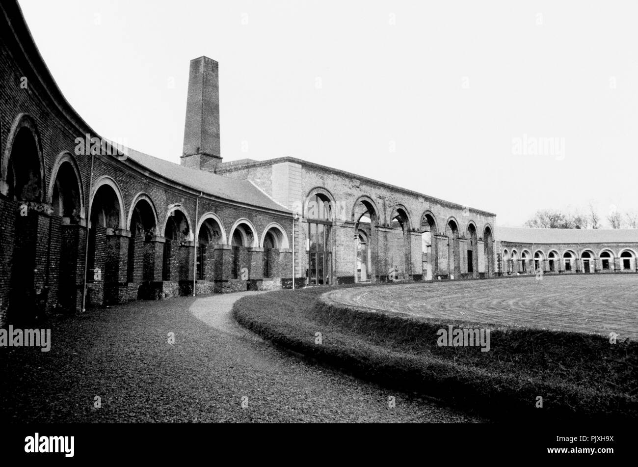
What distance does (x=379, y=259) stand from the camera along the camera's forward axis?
1117 inches

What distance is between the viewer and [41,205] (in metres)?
8.42

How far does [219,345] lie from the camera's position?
7352 mm

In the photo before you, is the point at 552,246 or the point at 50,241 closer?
the point at 50,241

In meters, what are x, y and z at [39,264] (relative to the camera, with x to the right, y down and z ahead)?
(-5.64, 0.63, 8.70)

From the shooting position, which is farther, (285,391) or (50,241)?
(50,241)

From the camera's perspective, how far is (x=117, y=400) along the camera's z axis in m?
4.38

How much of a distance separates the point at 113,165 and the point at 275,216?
35.1 feet

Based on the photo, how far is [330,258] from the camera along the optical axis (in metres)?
25.7

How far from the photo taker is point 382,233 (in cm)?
2902

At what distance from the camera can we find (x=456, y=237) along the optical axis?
38.8 meters

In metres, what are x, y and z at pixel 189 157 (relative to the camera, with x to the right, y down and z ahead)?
(-8.55, -5.00, 28.56)

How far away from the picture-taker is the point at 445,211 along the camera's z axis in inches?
1462

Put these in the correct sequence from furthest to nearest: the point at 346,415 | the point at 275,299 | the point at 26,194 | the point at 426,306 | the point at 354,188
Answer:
the point at 354,188 > the point at 275,299 > the point at 426,306 > the point at 26,194 > the point at 346,415

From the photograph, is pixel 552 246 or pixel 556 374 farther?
pixel 552 246

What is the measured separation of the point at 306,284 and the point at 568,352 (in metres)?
19.7

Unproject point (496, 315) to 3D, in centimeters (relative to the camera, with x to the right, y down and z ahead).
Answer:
(356, 163, 865)

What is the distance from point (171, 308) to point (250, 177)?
1491 cm

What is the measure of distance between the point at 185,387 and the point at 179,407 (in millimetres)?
689

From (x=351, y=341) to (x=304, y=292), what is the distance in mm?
10426

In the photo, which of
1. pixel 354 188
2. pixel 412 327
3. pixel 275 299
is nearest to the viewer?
pixel 412 327

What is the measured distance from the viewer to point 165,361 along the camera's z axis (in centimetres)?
609

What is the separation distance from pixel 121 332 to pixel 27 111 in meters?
4.27
